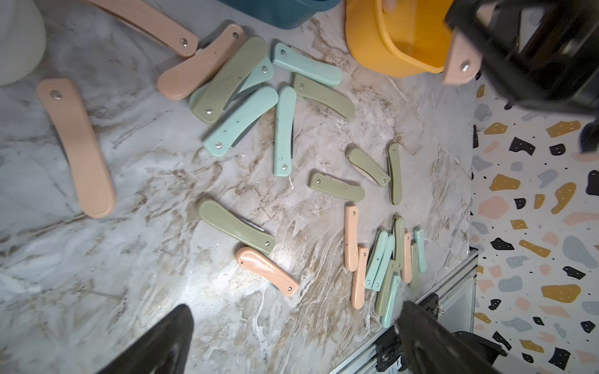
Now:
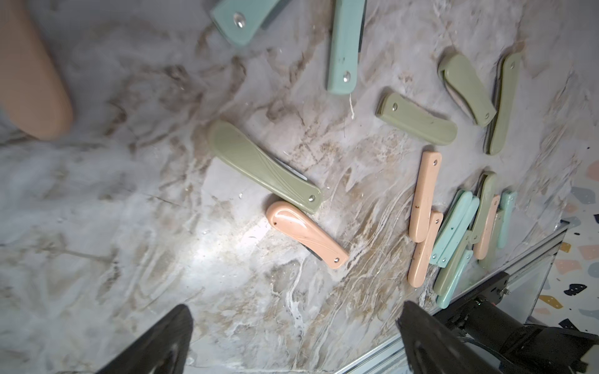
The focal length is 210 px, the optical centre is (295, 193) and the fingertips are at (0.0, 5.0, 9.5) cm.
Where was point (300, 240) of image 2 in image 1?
[261, 274]
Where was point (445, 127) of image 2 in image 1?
[356, 190]
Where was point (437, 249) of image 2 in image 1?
[369, 276]
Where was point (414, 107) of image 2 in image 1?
[332, 180]
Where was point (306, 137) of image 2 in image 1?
[262, 203]
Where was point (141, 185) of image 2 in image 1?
[150, 242]
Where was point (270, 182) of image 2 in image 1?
[237, 234]
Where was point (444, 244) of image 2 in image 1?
[374, 272]
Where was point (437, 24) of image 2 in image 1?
[340, 132]
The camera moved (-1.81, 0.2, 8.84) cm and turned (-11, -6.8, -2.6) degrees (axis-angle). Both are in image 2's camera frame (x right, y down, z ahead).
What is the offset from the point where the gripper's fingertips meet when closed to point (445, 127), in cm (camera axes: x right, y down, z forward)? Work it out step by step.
In image 1: (356, 190)
Lens distortion: small
With the camera's turn undone = (356, 190) rotated by (11, 6.8, 2.6) degrees = (387, 152)
Disparity in x = 387 - 445 = -58 px
Pixels from centre = 387 - 295 = 92 px
Depth = (focal length × move right - pixels from centre × move ahead) / disparity = (210 × (-1.81) - 92 × 8.84) / (-58) = (-380.1 - 813.28) / (-58) = -1193.38 / (-58) = 20.6 cm
Right of the camera ≈ 14.8 cm
Down from the camera ≈ -6.1 cm
Offset = (right, down, depth) - fingertips = (14.8, -6.1, 20.6) - (0.0, 5.0, 9.5) = (14.8, -11.1, 11.1) cm
Is that point where the fingertips would close? no
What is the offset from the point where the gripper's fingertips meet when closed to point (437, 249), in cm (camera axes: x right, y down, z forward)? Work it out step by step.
In image 1: (369, 276)
Lens distortion: small
With the camera's turn undone = (369, 276) rotated by (11, 6.8, 2.6) degrees = (390, 239)
Disparity in x = 390 - 437 = -47 px
Pixels from centre = 390 - 295 = 95 px
Depth = (focal length × move right - pixels from centre × move ahead) / disparity = (210 × (-1.81) - 95 × 8.84) / (-47) = (-380.1 - 839.8) / (-47) = -1219.9 / (-47) = 26.0 cm
Right of the camera ≈ 17.6 cm
Down from the camera ≈ 6.4 cm
Offset = (right, down, depth) - fingertips = (17.6, 6.4, 26.0) - (0.0, 5.0, 9.5) = (17.6, 1.4, 16.5) cm
Is that point where the fingertips would close? no
